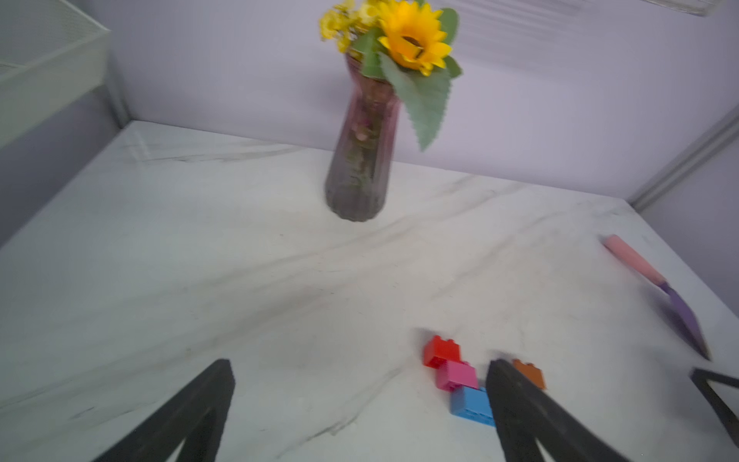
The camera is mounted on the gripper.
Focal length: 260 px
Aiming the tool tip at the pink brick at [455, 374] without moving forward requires 0.099 meters to the right and 0.170 meters down.
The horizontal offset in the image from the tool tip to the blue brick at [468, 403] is 0.107 meters to the right.
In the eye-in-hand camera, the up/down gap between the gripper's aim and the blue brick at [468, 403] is 0.181 meters down.
